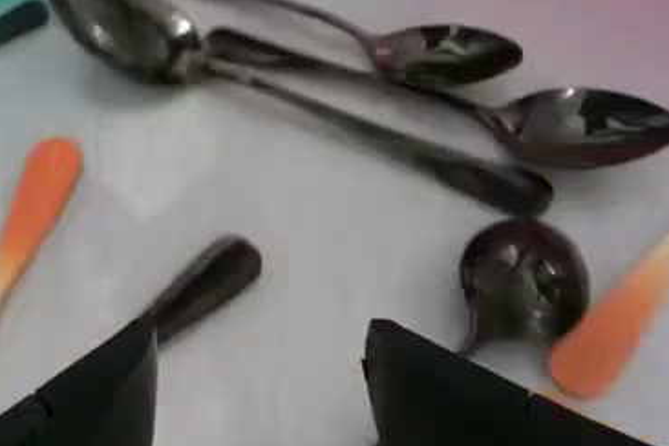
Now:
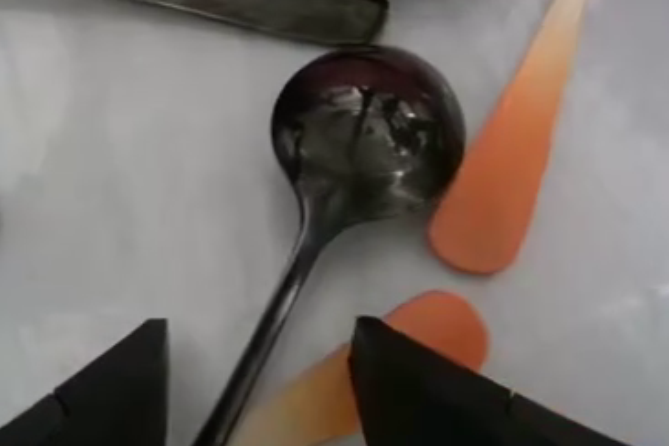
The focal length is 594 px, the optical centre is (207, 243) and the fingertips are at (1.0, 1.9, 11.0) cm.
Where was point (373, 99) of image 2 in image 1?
[526, 256]
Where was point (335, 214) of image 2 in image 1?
[489, 330]
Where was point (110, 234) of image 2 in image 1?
[334, 302]
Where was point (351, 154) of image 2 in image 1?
[505, 291]
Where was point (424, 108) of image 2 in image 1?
[563, 270]
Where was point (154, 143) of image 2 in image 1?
[373, 248]
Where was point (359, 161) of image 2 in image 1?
[509, 298]
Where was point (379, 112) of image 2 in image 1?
[529, 266]
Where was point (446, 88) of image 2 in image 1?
[581, 263]
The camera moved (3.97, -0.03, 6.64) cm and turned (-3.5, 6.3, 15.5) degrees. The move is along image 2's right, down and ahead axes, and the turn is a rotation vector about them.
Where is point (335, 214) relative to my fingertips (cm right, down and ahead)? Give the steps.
Match in image 1: (489, 330)
Lens distortion: small
Without the rotation = (489, 330) rotated by (3.5, -6.3, -15.5) degrees = (420, 225)
Disparity in x = 420 - 335 = 85 px
Pixels from centre = 420 - 207 = 213 px
Depth = (focal length · move right - pixels from centre · move ahead) / disparity = (594 · 3.97 - 213 · 6.64) / 85 = (2358.18 - 1414.32) / 85 = 943.86 / 85 = 11.1 cm
Right of the camera = (x - centre x) · depth / focal length = (335 - 207) · 11.1 / 594 = 2.4 cm
Down from the camera = (y - centre y) · depth / focal length = (214 - 243) · 11.1 / 594 = -0.5 cm
Offset = (right, down, depth) - fingertips = (2.4, -0.5, 11.1) - (1.0, 1.9, 11.0) = (1.4, -2.4, 0.1) cm
Would closing now pinch that exact spot? no
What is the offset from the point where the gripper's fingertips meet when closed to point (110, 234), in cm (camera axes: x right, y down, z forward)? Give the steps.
Match in image 1: (334, 302)
Lens distortion: small
Without the rotation = (334, 302) rotated by (3.5, -6.3, -15.5) degrees = (274, 239)
Disparity in x = 274 - 110 = 164 px
Pixels from centre = 274 - 207 = 67 px
Depth = (focal length · move right - pixels from centre · move ahead) / disparity = (594 · 3.97 - 67 · 6.64) / 164 = (2358.18 - 444.88) / 164 = 1913.3 / 164 = 11.7 cm
Right of the camera = (x - centre x) · depth / focal length = (110 - 207) · 11.7 / 594 = -1.9 cm
Down from the camera = (y - centre y) · depth / focal length = (234 - 243) · 11.7 / 594 = -0.2 cm
Offset = (right, down, depth) - fingertips = (-1.9, -0.2, 11.7) - (1.0, 1.9, 11.0) = (-2.9, -2.1, 0.7) cm
Would closing now pinch that exact spot? maybe
